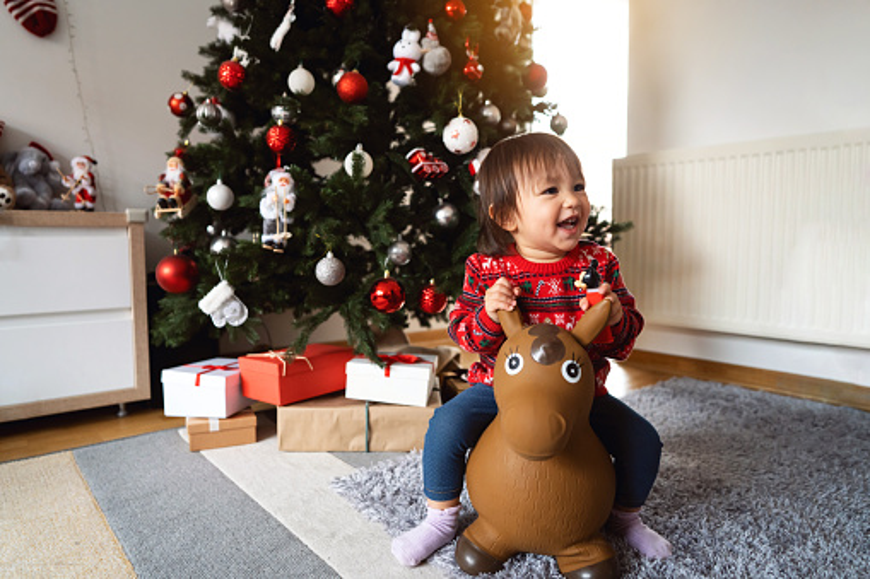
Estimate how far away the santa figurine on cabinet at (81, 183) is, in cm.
168.0
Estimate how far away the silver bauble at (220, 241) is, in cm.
146.7
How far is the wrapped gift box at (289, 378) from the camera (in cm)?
140.8
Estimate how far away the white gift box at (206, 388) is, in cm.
139.1
